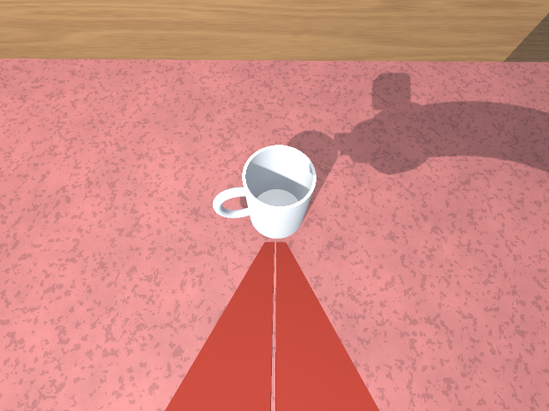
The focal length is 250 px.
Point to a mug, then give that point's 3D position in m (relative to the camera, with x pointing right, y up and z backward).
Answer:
(274, 187), at (-0.001, 0.024, -0.330)

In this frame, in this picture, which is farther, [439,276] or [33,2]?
[33,2]

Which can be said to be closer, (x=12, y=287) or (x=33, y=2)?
(x=12, y=287)

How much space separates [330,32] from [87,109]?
554 millimetres

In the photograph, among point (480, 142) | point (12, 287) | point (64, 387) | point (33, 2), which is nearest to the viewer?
point (64, 387)

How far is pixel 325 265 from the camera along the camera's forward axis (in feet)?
0.990

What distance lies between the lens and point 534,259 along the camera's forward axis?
30.9cm

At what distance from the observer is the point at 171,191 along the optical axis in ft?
1.107

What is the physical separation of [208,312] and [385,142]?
13.28 inches

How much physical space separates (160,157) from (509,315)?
47.8cm

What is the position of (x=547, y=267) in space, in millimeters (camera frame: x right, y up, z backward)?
(335, -76, -305)

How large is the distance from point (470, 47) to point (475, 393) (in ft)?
2.566

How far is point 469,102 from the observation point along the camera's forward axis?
0.410 metres

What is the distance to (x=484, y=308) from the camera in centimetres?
28.6

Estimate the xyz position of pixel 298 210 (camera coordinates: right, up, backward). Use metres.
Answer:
(0.024, -0.005, -0.241)

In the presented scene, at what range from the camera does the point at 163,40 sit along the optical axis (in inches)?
24.46

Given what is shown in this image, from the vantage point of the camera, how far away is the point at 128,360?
0.854 ft

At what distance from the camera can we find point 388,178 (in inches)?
13.81
